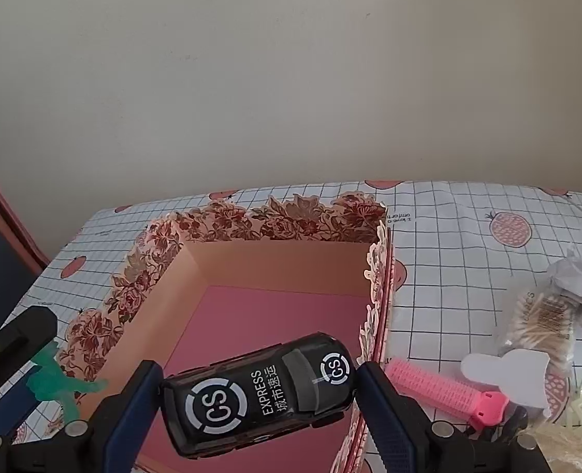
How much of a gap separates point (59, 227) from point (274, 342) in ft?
3.77

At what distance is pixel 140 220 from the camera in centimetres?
60.1

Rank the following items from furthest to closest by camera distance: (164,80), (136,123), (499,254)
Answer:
(136,123) → (164,80) → (499,254)

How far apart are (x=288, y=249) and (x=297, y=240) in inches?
0.69

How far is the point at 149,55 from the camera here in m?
0.50

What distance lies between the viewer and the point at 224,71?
497 mm

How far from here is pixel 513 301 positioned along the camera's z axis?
0.24 meters

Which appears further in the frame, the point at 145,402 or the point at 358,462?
the point at 358,462

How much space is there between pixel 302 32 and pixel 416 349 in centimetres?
45.5

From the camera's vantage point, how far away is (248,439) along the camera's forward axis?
83mm

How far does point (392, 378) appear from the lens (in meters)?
0.22

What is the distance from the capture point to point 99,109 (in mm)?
607

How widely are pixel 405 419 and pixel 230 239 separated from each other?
0.897ft

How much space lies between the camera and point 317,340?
0.11m

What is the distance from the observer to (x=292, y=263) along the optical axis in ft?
1.05

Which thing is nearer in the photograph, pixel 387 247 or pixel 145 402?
pixel 145 402

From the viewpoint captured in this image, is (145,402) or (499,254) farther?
(499,254)

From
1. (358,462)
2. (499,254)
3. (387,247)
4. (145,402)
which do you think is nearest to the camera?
(145,402)

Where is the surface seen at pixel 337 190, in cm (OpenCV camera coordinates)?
(7.2, -7.1, 48.8)

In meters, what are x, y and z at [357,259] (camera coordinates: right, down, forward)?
(0.061, 0.020, 0.288)

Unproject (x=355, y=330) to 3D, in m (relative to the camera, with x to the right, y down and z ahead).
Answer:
(0.063, 0.087, 0.287)

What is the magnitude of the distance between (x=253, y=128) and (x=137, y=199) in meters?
0.41

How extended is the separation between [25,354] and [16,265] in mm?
1546
